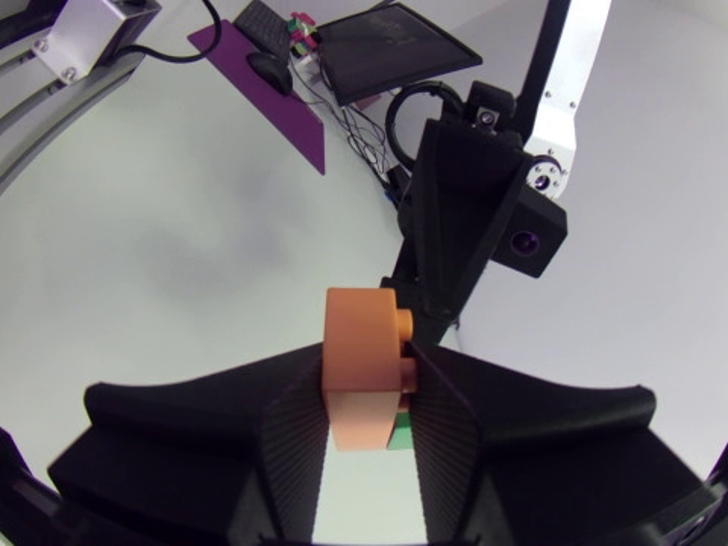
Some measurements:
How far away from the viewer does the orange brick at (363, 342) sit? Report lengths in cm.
10.4
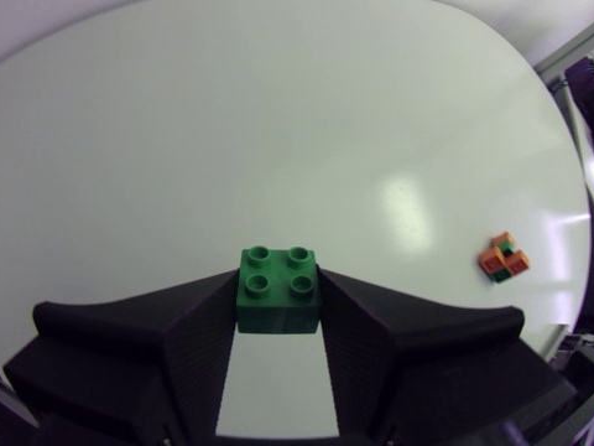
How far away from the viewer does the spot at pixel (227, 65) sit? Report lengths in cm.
31.0
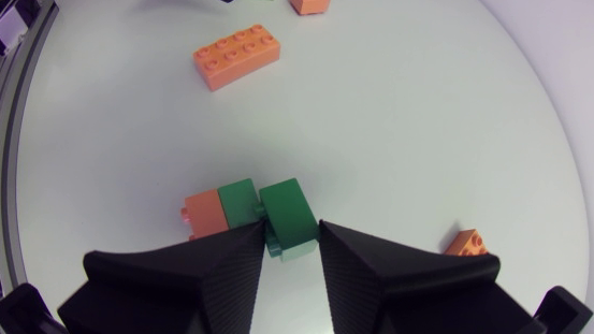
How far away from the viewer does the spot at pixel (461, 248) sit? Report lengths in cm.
14.7
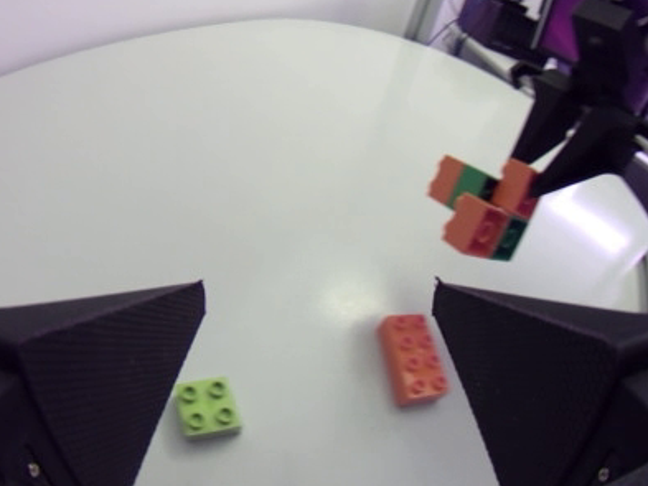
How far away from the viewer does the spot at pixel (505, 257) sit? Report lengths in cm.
23.0
